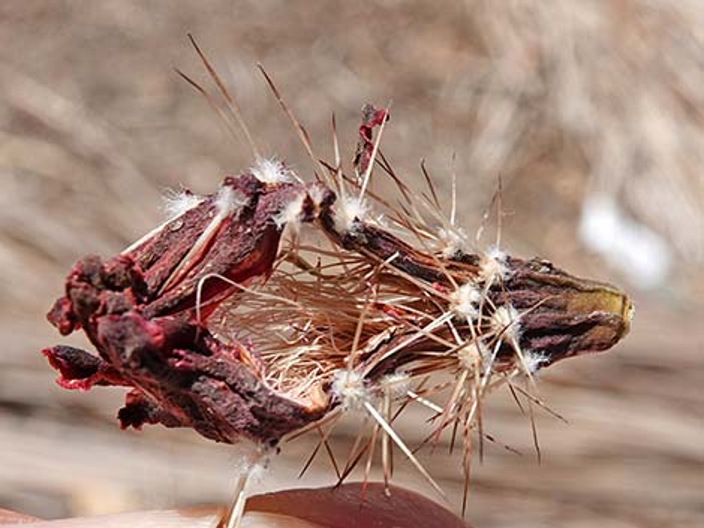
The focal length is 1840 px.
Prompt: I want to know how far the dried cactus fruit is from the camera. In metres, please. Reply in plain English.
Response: Relative to the camera, the dried cactus fruit sits at a depth of 0.149m.

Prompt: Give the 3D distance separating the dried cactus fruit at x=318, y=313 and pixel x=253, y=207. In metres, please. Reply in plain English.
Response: The estimated distance from pixel x=253, y=207 to the dried cactus fruit at x=318, y=313 is 0.015m.

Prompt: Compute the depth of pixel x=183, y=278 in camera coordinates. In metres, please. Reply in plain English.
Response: In this image, the depth of pixel x=183, y=278 is roughly 0.137m.

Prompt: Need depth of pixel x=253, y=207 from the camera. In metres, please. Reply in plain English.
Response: The distance between the camera and pixel x=253, y=207 comes out to 0.137m.

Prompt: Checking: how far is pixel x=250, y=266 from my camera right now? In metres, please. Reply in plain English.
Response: The camera is separated from pixel x=250, y=266 by 0.138m.

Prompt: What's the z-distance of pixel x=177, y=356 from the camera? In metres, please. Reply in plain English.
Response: In camera coordinates, pixel x=177, y=356 has a depth of 0.133m.

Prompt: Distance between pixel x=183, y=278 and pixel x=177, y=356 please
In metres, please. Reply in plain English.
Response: The segment joining pixel x=183, y=278 and pixel x=177, y=356 has a length of 0.007m.

